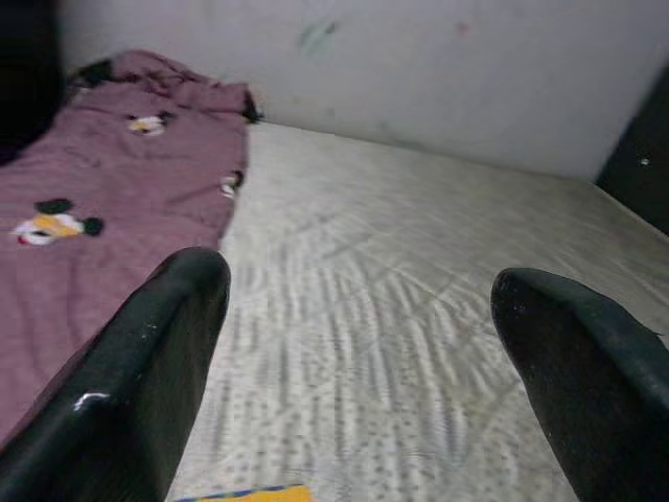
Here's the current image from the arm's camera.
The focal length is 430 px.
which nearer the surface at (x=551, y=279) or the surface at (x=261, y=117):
surface at (x=551, y=279)
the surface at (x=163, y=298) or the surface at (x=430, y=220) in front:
surface at (x=163, y=298)
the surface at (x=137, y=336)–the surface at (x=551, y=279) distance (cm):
7.7
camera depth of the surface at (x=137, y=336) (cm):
6.4
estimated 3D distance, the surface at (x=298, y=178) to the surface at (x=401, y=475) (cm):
72.9
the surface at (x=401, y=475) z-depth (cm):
46.2
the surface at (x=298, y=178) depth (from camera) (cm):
103.5
